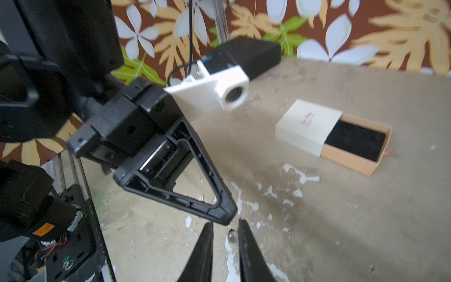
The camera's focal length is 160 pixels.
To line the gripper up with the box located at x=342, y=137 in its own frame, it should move 21.0 centimetres to the right and 3.5 centimetres down.
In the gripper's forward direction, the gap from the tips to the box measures 19.7 centimetres.
